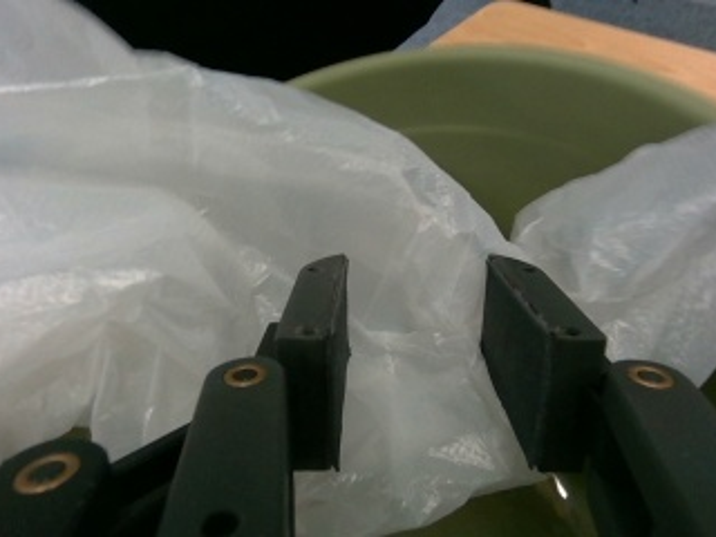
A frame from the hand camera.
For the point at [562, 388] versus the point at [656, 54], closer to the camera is the point at [562, 388].
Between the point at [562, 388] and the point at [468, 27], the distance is 57 cm.
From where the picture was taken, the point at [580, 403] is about 7 cm away.
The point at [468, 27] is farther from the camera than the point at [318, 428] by 47 cm.
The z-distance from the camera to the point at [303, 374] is 7 cm.
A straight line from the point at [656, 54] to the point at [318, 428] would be 51 cm long.
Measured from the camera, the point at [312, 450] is 7 cm away.
